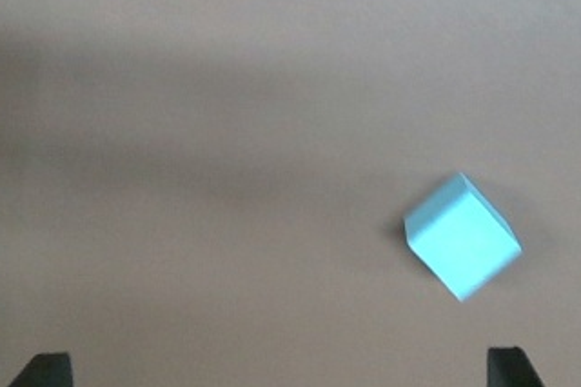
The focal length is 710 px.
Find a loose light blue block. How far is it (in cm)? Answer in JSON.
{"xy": [463, 235], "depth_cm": 51.4}
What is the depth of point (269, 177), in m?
0.575
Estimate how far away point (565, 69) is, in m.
0.547
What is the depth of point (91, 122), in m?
0.575
